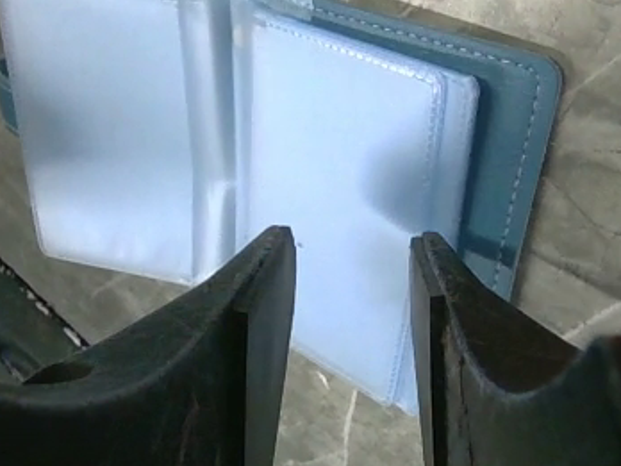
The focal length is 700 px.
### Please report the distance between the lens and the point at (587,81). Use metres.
The depth is 0.126 metres.

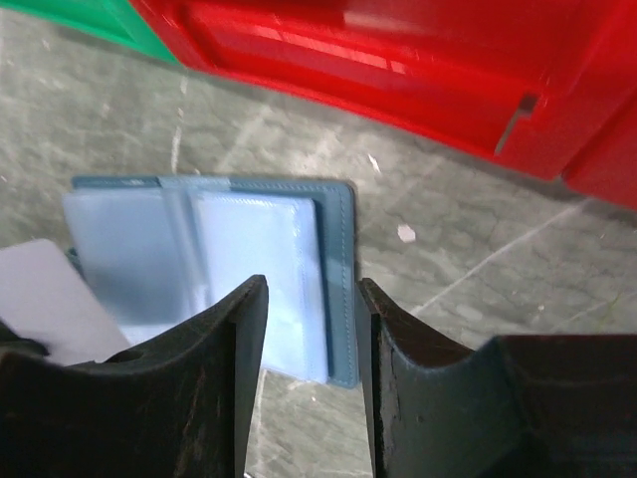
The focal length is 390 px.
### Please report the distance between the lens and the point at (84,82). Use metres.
The depth is 0.200 metres.

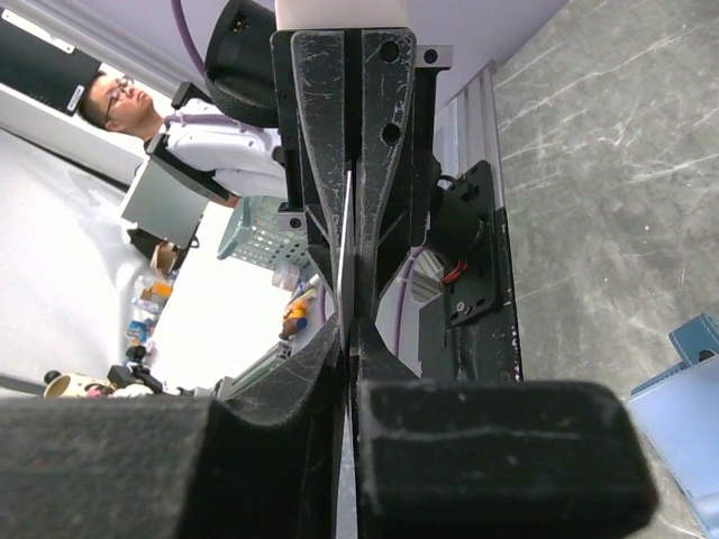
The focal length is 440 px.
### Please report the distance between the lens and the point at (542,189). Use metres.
The depth is 0.418 metres.

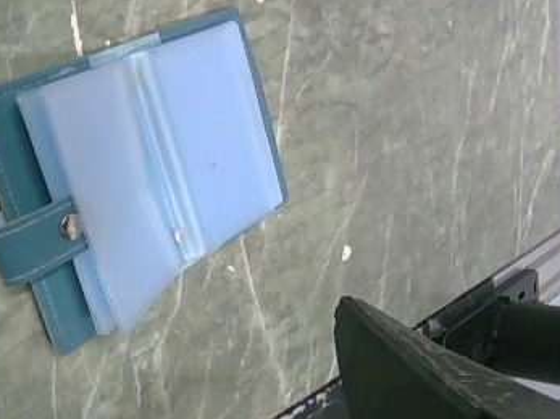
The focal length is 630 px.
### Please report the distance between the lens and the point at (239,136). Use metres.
The depth is 0.305 metres.

